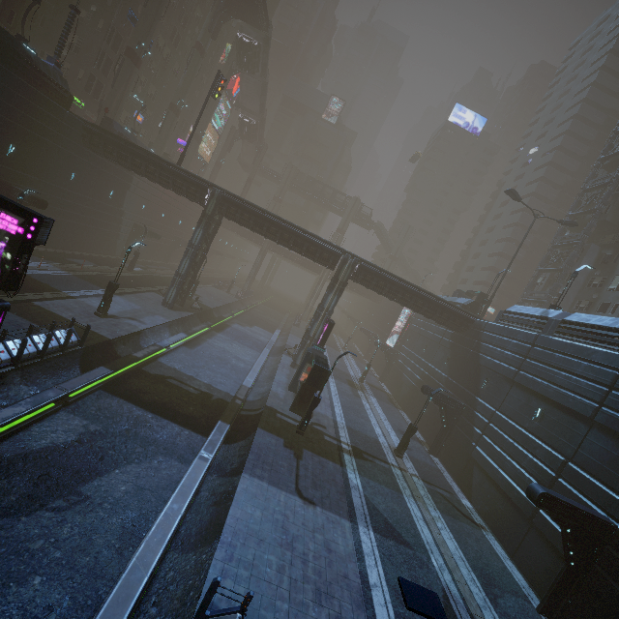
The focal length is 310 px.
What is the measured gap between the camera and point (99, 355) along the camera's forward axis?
17.2 metres

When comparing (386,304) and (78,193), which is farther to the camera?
(386,304)

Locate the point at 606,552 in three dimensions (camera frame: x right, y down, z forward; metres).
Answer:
(12.00, 9.82, 12.49)

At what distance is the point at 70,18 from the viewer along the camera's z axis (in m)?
23.7

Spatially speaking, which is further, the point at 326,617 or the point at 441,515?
the point at 441,515

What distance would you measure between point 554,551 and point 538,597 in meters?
2.12

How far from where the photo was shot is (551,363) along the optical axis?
18969 mm

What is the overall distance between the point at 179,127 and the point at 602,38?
8116cm

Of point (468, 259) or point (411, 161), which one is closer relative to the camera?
point (468, 259)

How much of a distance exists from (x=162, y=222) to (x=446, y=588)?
167 ft

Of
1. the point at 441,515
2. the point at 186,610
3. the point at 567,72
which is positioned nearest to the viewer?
the point at 186,610

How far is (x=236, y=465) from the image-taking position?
545 inches

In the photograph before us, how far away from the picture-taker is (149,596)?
8.22 m

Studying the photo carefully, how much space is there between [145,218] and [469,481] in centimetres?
4691

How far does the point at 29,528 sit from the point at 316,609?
8.30 metres

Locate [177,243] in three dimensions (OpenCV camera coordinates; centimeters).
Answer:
(-2234, -1121, 5238)

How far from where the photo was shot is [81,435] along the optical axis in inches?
480

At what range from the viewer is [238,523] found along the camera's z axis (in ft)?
34.0

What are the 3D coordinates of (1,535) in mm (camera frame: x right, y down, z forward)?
(-7994, 5860, 8031)

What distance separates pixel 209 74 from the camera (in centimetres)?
5728

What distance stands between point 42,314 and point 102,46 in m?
36.9

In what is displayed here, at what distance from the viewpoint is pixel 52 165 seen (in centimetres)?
2636

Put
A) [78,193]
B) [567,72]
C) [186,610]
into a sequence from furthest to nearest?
[567,72], [78,193], [186,610]
